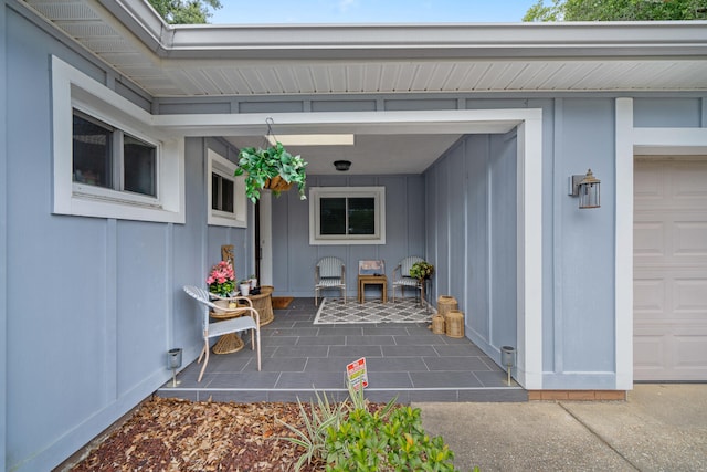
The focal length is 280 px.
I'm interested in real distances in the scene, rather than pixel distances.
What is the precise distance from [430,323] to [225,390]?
246 cm

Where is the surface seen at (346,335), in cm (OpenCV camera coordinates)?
(-8, 113, 323)

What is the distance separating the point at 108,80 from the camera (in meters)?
1.81

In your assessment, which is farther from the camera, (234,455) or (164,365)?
(164,365)

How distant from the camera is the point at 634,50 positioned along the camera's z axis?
1.68 meters

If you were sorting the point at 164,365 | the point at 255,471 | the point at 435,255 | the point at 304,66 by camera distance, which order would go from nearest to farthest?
the point at 255,471, the point at 304,66, the point at 164,365, the point at 435,255

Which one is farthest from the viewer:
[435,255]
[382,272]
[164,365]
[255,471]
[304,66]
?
[382,272]

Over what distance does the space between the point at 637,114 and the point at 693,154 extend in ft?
2.19

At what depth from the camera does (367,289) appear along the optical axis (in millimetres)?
5250

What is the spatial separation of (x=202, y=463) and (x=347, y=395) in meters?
0.96

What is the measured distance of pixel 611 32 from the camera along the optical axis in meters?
1.64

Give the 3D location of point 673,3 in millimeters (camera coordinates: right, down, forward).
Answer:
(5447, -3951, 4840)

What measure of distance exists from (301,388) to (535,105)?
109 inches

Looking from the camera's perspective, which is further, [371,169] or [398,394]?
[371,169]

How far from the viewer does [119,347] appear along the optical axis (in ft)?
6.06

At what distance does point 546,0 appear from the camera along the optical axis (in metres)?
7.46

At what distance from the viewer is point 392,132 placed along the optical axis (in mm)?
2346

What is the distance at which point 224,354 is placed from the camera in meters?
2.75

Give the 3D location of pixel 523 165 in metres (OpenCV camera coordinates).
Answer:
(1.28, -0.53, 2.14)

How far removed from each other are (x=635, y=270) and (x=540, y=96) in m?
1.66

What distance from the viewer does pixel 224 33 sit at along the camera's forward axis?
1.67 m

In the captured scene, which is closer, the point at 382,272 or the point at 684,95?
the point at 684,95

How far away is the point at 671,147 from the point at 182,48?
3.47 m
